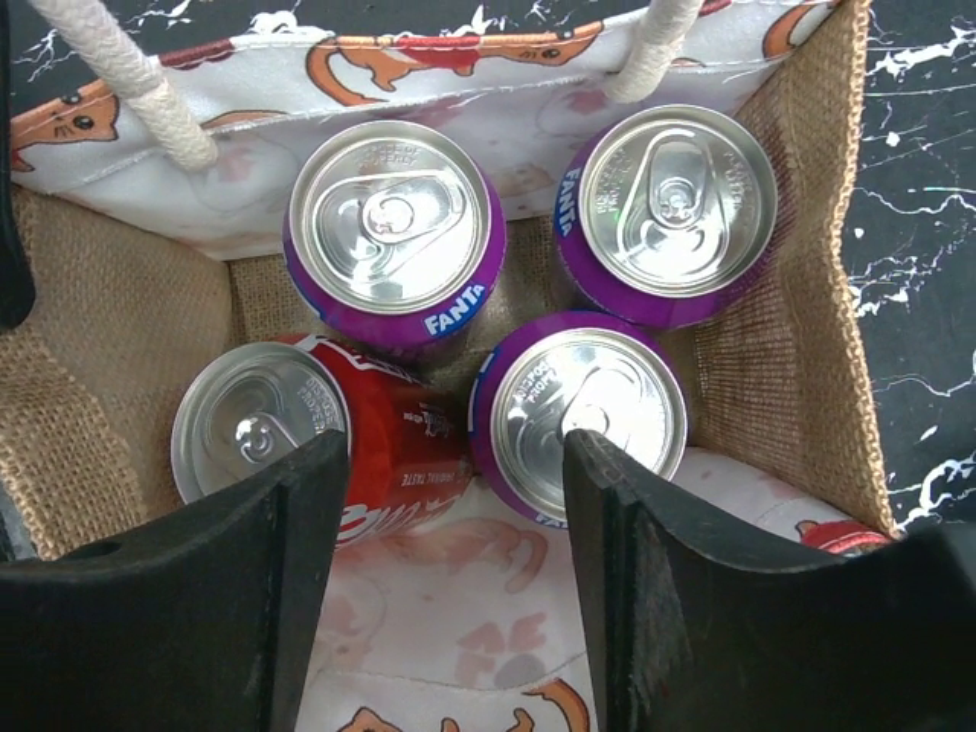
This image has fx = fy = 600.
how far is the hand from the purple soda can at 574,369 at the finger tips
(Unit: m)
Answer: 0.04 m
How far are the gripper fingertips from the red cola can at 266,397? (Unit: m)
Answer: 0.05 m
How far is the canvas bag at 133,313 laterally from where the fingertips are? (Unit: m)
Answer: Left by 0.10 m
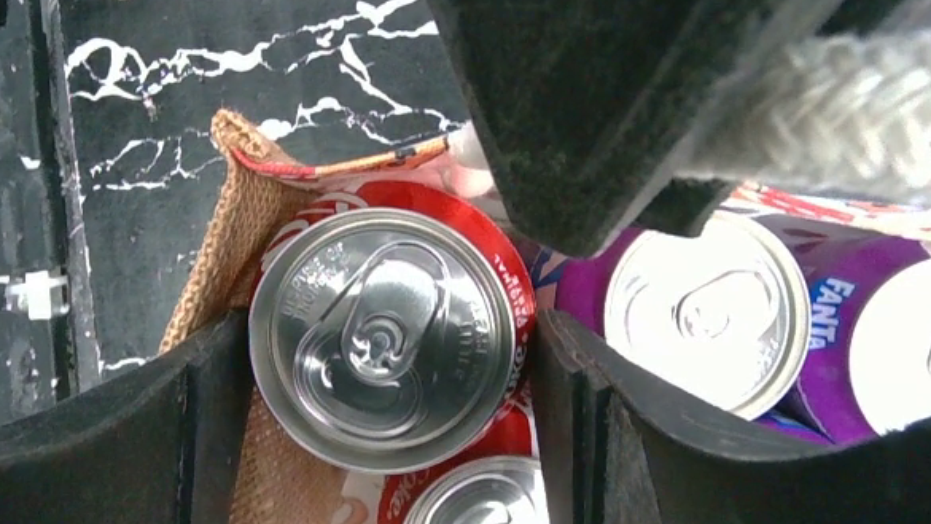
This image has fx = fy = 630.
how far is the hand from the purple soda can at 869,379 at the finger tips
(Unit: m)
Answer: 0.12 m
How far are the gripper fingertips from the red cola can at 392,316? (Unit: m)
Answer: 0.02 m
